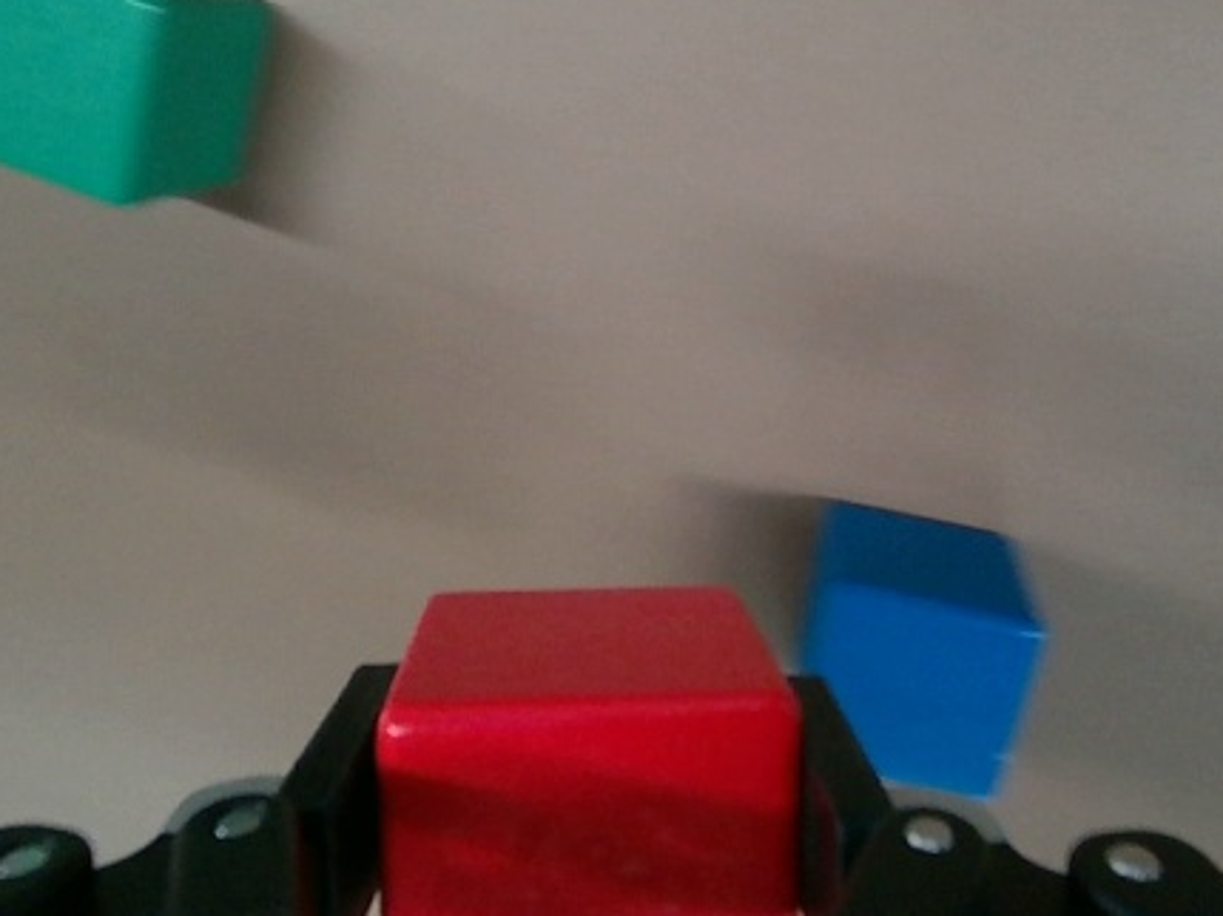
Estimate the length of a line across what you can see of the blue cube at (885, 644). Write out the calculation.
Actual span ≈ 5.2 cm
Endpoints: (802, 628), (1034, 675)
Apparent span = √((1034 − 802)² + (675 − 628)²) = 237 px
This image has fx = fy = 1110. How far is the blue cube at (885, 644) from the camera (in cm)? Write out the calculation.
Depth = focal length × actual span / apparent span = 1110 × 5.2 / 237 = 24.4 cm
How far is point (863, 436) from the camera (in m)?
0.288
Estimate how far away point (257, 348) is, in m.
0.303
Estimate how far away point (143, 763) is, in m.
0.343
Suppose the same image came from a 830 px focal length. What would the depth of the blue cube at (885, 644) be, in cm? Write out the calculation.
Depth = focal length × actual span / apparent span = 830 × 5.2 / 237 = 18.2 cm
